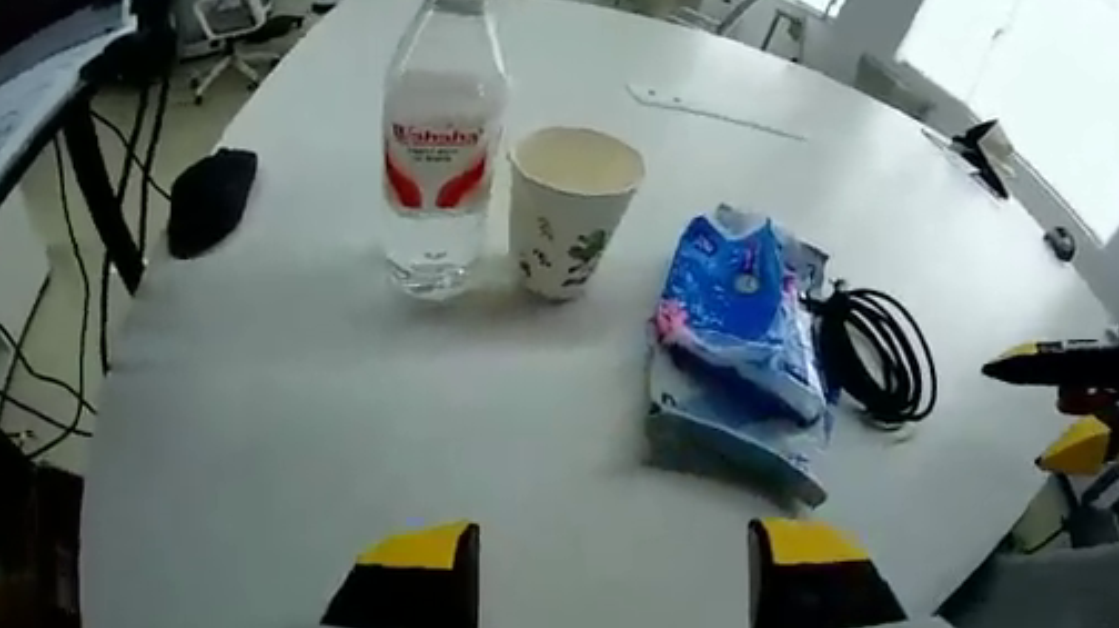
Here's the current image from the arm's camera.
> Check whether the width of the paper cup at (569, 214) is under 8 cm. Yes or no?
Yes
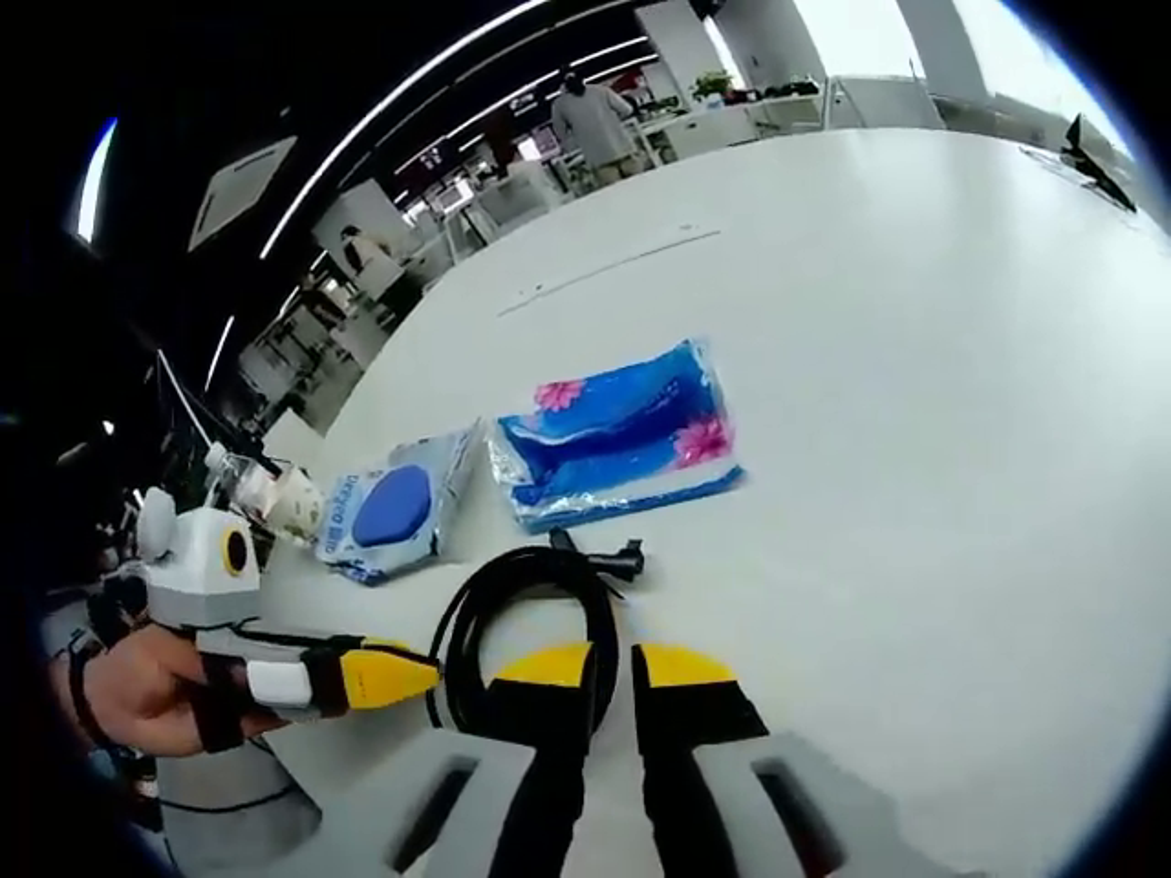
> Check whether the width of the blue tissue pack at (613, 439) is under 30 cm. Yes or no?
Yes
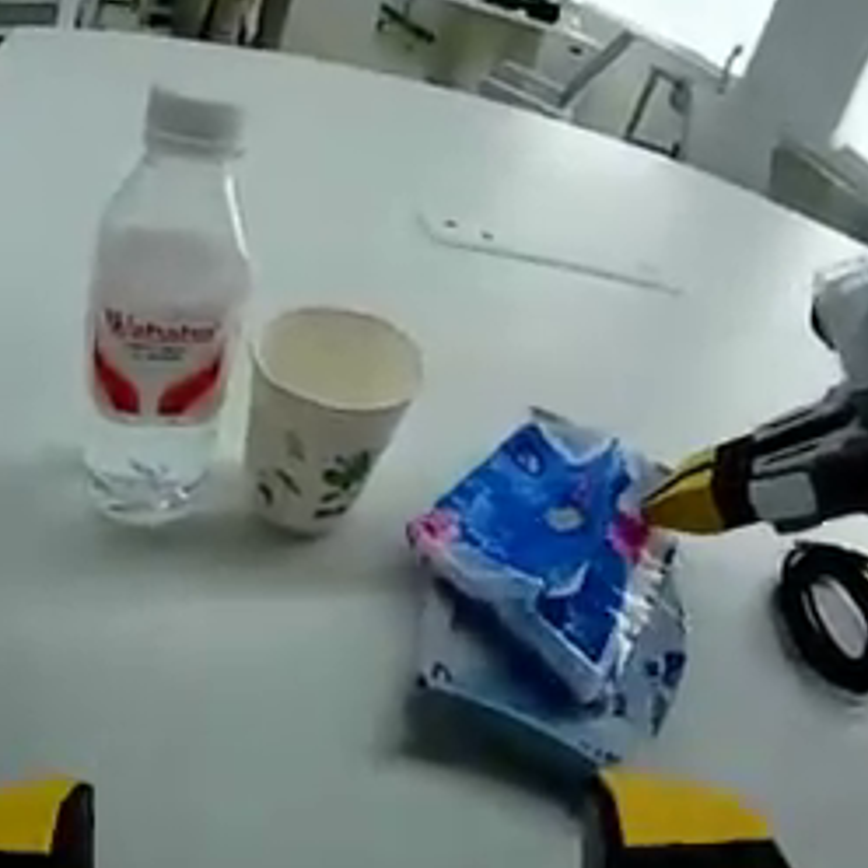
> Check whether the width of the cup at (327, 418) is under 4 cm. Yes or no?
No
